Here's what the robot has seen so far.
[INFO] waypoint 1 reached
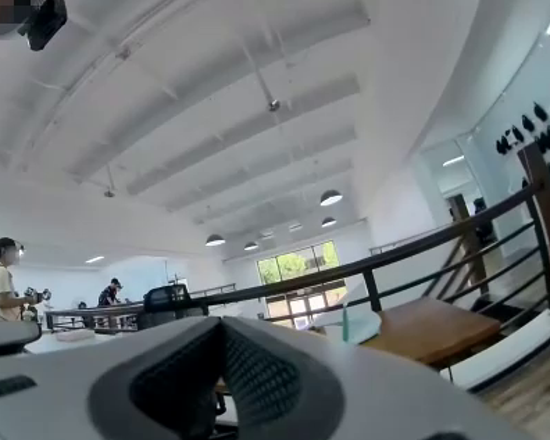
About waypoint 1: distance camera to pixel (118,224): 4.11 m
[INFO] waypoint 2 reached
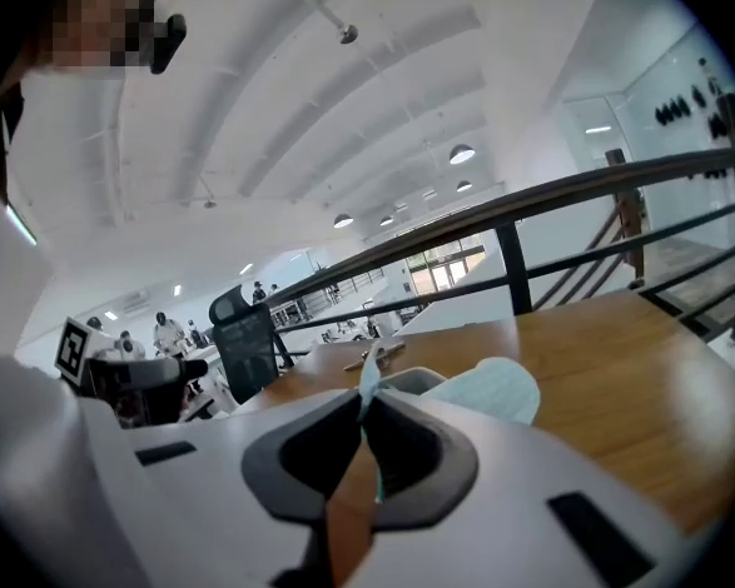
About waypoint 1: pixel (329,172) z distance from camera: 6.34 m
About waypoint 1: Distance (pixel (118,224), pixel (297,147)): 4.81 m
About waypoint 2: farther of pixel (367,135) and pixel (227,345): Pixel (367,135)
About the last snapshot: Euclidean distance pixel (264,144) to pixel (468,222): 4.01 m
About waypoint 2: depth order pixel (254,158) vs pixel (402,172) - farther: Pixel (402,172)
